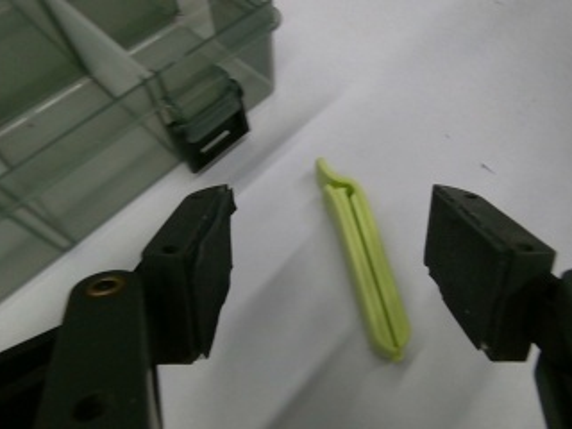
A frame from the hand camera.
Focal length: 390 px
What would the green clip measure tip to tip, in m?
0.058 metres.

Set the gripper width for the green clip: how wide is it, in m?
0.011 metres.

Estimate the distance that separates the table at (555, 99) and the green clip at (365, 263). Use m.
0.115 metres.

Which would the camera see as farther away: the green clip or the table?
The table.

